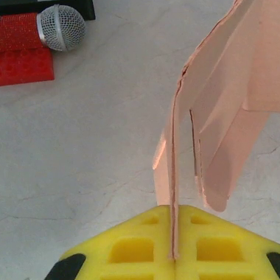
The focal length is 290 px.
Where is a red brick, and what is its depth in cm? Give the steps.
Position in the image: (20, 68)
Endpoints: (18, 50), (22, 83)
Apparent size = sqrt((22 - 18)^2 + (83 - 50)^2) = 33 px
Real size ≈ 3.6 cm
Distance = focal length * real size / apparent size = 290 * 3.6 / 33 = 31.6 cm
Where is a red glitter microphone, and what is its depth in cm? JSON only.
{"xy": [59, 26], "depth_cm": 30.0}
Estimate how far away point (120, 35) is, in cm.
36.2
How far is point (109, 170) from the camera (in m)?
0.305
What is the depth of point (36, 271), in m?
0.265
